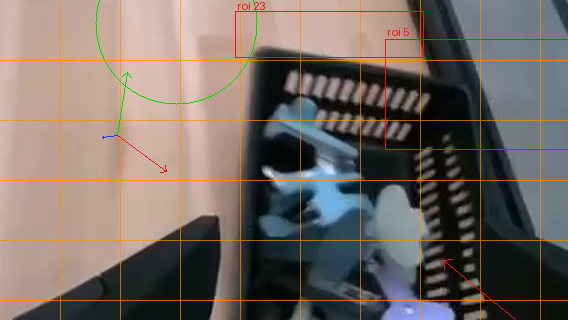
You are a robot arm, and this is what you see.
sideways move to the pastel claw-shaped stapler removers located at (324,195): 0.3 cm to the left
